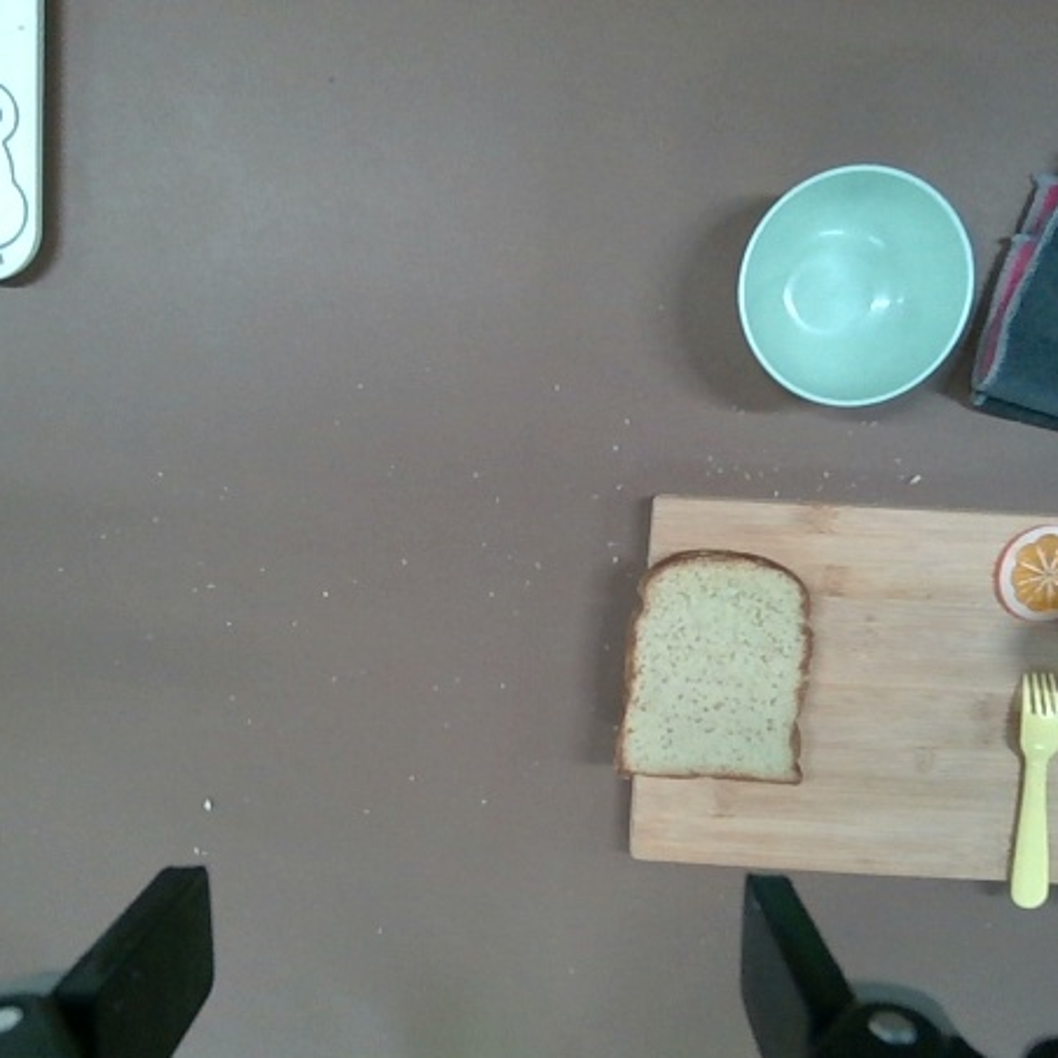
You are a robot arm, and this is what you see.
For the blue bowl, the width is 11.8 cm.
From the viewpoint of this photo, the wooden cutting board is 56.3 cm away.
